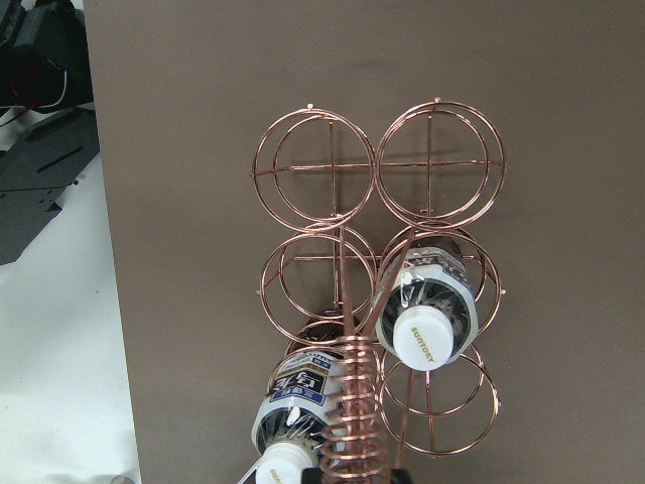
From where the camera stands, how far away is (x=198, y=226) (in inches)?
18.36

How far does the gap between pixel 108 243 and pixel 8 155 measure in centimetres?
17.1

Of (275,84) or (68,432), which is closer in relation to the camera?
(275,84)

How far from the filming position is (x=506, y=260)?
442mm

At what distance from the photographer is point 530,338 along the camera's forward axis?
0.45m

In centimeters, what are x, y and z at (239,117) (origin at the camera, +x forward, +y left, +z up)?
(44.6, 8.0, 12.1)

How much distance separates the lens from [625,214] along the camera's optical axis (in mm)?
425

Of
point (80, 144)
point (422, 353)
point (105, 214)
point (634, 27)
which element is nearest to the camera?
point (422, 353)

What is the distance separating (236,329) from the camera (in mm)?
478

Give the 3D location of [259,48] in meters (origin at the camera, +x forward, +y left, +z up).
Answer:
(0.435, 0.059, 0.182)

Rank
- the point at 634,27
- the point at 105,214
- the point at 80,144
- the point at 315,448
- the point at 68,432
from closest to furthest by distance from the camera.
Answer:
the point at 315,448 < the point at 634,27 < the point at 80,144 < the point at 105,214 < the point at 68,432

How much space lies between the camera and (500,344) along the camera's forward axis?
1.490 feet

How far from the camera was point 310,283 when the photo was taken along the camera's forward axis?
464 mm

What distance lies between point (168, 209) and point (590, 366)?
0.44m

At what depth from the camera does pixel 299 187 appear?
0.45 metres

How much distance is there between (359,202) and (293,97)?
0.12 meters

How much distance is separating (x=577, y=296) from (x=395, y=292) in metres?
0.26

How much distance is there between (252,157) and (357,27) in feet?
0.50

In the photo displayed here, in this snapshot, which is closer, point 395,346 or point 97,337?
point 395,346

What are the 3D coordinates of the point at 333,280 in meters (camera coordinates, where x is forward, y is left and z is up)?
(0.461, -0.010, -0.035)

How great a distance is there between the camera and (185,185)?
0.46 meters

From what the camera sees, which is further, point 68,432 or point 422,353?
point 68,432

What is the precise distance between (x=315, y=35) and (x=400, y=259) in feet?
0.80
